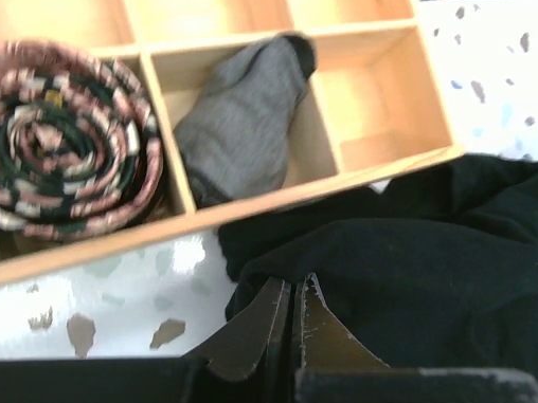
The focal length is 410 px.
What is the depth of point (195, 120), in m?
0.197
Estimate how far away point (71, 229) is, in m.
0.142
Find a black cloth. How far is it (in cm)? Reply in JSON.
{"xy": [470, 271], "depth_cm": 21.2}
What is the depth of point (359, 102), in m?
0.268
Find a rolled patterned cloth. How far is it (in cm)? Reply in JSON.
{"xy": [52, 139], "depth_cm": 15.8}
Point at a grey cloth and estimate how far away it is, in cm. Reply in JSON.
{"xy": [243, 123], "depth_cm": 19.3}
